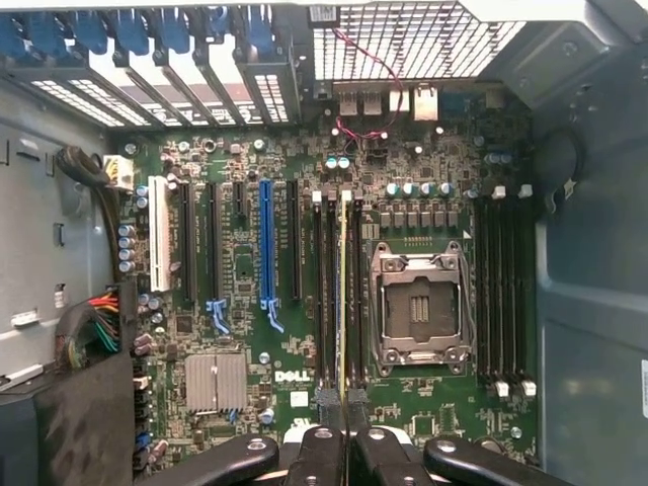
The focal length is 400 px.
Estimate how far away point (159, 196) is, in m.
0.299
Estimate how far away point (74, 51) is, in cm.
20.1
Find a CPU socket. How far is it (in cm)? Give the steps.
Location: (421, 319)
Edge pixels: (420, 254), (423, 363)
Size in the image = sqrt((423 - 420)^2 + (363 - 254)^2) = 109 px
Physical size ≈ 8.4 cm
Depth = focal length * physical size / size in the image = 400 * 8.4 / 109 = 30.8 cm
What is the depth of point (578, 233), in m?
0.265
